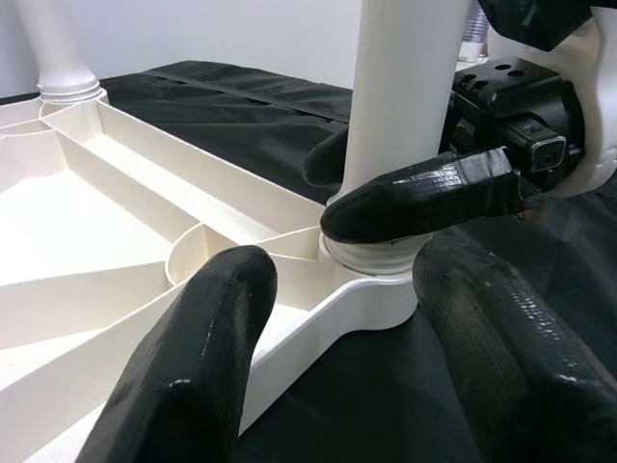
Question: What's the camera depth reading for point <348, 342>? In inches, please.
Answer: ~7.0 in.

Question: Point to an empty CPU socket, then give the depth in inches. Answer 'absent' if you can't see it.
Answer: absent

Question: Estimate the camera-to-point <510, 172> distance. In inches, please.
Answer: ~5.2 in.

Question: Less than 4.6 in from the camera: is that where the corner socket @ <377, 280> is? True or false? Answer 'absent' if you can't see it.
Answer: False.

